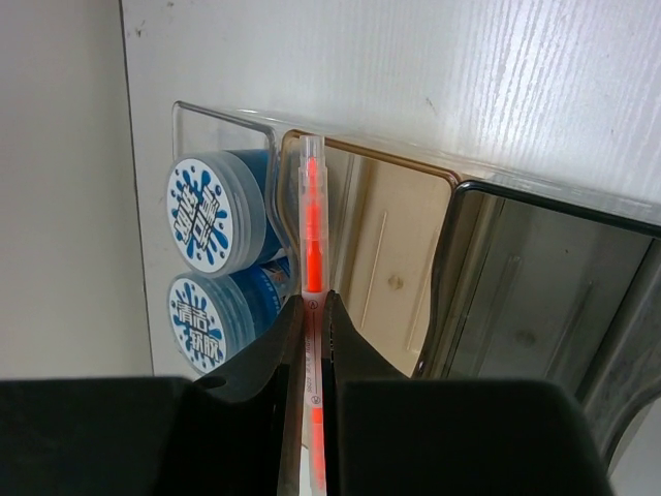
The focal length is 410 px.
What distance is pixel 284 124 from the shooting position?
0.823 ft

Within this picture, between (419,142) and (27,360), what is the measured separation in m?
0.381

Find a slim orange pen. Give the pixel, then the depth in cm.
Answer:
[311, 222], 12.9 cm

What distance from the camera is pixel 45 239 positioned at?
0.343m

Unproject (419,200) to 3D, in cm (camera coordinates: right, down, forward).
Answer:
(4.6, -2.6, 21.4)

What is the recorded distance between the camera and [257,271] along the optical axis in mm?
234

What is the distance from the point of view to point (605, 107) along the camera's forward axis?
6.28 inches

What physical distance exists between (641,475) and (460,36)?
0.712 feet

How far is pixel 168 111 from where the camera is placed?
0.316 metres

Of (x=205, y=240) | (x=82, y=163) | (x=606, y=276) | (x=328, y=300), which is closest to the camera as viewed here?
(x=328, y=300)

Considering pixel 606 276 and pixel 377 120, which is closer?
pixel 606 276

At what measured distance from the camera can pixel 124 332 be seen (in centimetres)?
43.5

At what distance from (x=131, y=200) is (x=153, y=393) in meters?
0.411

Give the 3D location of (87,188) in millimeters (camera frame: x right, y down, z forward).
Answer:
(-218, -55, 360)

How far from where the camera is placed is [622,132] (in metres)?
0.158

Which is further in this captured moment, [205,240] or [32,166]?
[32,166]

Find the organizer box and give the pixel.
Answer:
(363, 157)

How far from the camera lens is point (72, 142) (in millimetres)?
339

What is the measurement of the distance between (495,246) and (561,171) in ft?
0.145
